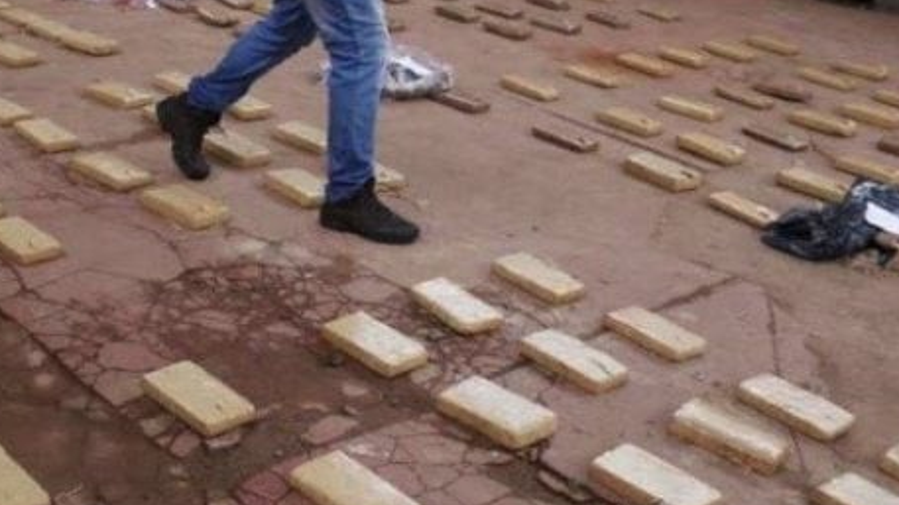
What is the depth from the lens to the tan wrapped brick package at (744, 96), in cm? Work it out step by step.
Edges: (715, 87), (773, 107)
True span across the view: about 31.7 cm
Span in pixels = sqrt((773 - 715)^2 + (107 - 87)^2) = 61 px
Focal length: about 1240 px
Distance from the camera = focal length * true span / span in pixels = 1240 * 31.7 / 61 = 644.4 cm
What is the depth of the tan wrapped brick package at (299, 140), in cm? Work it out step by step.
Edges: (272, 127), (326, 146)
True span across the view: about 23.8 cm
Span in pixels = sqrt((326 - 272)^2 + (146 - 127)^2) = 57 px
Distance from the camera = focal length * true span / span in pixels = 1240 * 23.8 / 57 = 517.8 cm
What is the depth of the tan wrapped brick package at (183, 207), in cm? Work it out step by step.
Edges: (148, 187), (221, 224)
True span across the view: about 28.7 cm
Span in pixels = sqrt((221 - 148)^2 + (224 - 187)^2) = 82 px
Distance from the camera = focal length * true span / span in pixels = 1240 * 28.7 / 82 = 434.0 cm
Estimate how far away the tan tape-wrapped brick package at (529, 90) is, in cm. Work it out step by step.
Edges: (500, 78), (559, 97)
True span across the view: about 30.3 cm
Span in pixels = sqrt((559 - 500)^2 + (97 - 78)^2) = 62 px
Distance from the camera = focal length * true span / span in pixels = 1240 * 30.3 / 62 = 606.0 cm
